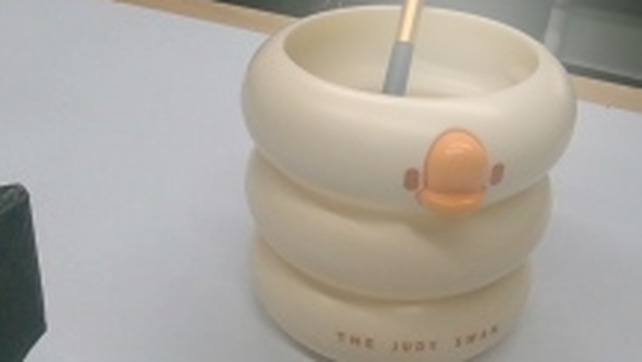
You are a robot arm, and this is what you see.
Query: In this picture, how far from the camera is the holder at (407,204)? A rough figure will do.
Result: It's roughly 17 cm from the lens.
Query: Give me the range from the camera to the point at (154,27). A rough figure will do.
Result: Looks like 50 cm.
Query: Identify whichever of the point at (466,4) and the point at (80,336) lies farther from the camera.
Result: The point at (466,4) is more distant.
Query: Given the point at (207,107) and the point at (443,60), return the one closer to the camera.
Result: Closer: the point at (443,60)
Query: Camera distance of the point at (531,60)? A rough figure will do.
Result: Somewhere near 21 cm.
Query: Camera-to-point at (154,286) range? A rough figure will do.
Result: Approximately 25 cm.
